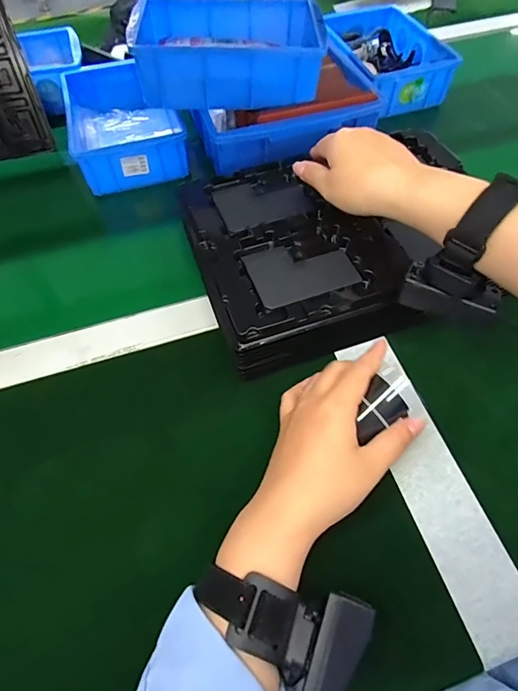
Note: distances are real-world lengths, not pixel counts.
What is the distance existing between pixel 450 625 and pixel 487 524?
0.238ft

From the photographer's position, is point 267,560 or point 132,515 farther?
point 132,515

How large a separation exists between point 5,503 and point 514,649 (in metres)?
0.438

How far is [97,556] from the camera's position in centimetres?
47.2

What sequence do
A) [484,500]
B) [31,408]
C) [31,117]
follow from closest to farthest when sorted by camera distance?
1. [484,500]
2. [31,408]
3. [31,117]

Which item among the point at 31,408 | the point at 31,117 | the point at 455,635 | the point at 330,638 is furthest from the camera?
the point at 31,117

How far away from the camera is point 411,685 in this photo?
27.3 cm

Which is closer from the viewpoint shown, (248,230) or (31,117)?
(248,230)

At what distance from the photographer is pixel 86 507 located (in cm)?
48.9

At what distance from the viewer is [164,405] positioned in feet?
1.930

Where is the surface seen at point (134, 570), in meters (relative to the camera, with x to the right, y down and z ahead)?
(-0.139, 0.250, 0.489)

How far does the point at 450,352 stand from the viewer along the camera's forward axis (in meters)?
0.381

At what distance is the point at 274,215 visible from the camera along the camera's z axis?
417mm

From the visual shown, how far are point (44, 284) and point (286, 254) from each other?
0.517 metres

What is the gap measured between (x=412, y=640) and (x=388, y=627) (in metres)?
0.016

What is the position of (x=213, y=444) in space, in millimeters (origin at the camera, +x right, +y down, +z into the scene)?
(-63, 135, 597)

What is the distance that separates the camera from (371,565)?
1.015 feet

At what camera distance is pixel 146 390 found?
22.96 inches

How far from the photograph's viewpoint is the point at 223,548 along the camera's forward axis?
0.273 metres

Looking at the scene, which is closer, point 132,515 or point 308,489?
point 308,489

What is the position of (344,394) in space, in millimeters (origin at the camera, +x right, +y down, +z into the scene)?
(58, 33, 291)

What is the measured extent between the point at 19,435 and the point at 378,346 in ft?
1.273

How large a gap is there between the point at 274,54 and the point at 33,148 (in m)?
0.362
